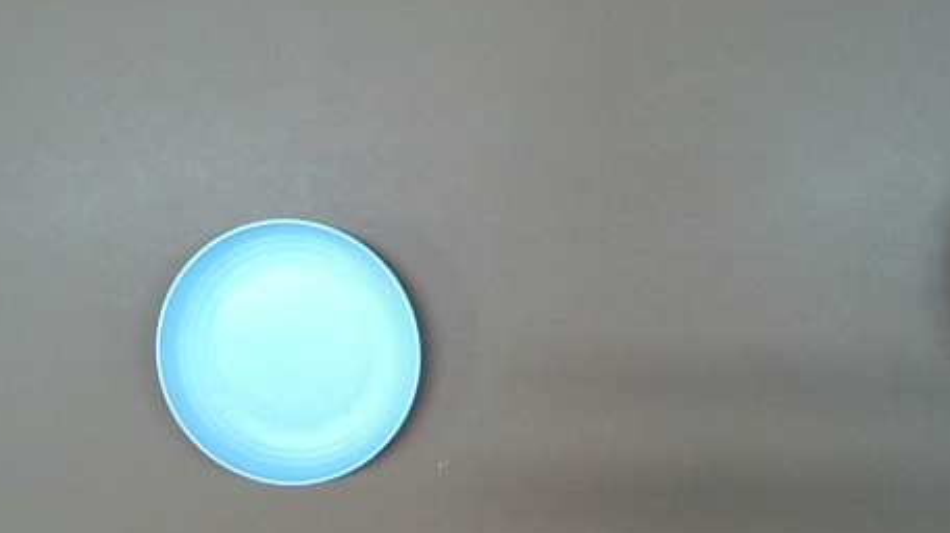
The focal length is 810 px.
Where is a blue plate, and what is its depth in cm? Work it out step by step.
Position in the image: (288, 354)
Opposite edges: (155, 352), (421, 352)
Apparent size = 421 − 155 = 266 px
True size ≈ 19.9 cm
Distance from the camera = focal length × true size / apparent size = 810 × 19.9 / 266 = 60.6 cm
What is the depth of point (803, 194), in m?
0.59
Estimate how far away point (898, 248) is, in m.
0.59
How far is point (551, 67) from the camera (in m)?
0.59
